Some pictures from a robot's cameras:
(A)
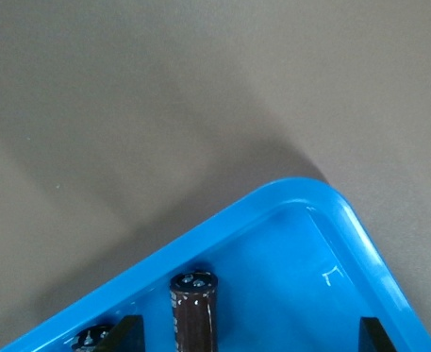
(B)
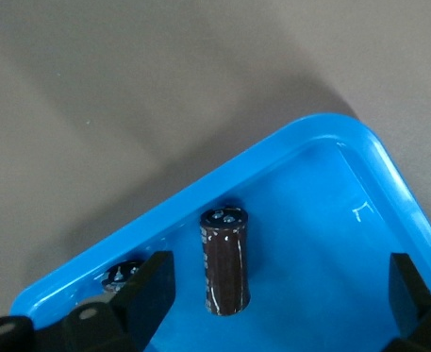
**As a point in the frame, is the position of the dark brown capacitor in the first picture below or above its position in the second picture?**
below

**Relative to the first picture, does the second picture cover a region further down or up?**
down

